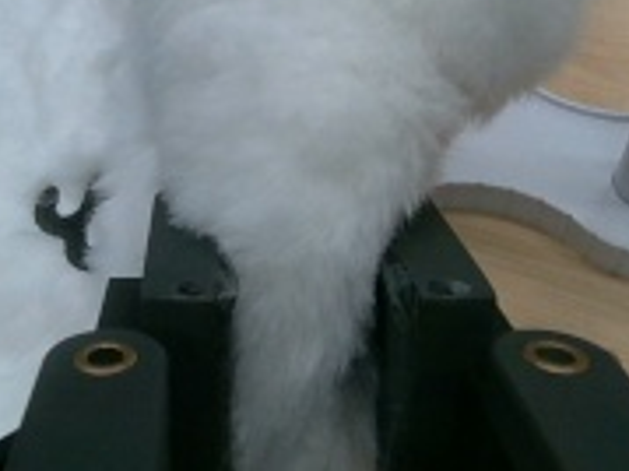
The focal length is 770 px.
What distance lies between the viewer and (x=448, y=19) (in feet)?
0.290

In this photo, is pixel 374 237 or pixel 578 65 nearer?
pixel 374 237

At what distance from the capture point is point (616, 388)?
7.1 centimetres

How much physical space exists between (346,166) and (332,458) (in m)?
0.033

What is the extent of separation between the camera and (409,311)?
0.079 meters

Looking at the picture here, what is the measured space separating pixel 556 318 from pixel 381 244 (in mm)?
187

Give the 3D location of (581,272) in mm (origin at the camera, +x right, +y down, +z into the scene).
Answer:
(88, 12, 268)

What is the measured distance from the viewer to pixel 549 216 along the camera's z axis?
270 millimetres

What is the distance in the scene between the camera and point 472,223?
281 millimetres

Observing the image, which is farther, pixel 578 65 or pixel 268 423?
pixel 578 65

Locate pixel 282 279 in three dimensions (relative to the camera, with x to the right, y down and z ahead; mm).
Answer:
(-4, 5, 82)

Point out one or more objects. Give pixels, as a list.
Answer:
- white fluffy hat (216,110)

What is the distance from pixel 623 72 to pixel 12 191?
0.256 meters

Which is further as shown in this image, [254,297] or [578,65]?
[578,65]

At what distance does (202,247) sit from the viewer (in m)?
0.085

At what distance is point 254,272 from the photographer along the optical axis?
83mm

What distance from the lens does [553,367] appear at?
0.074 m
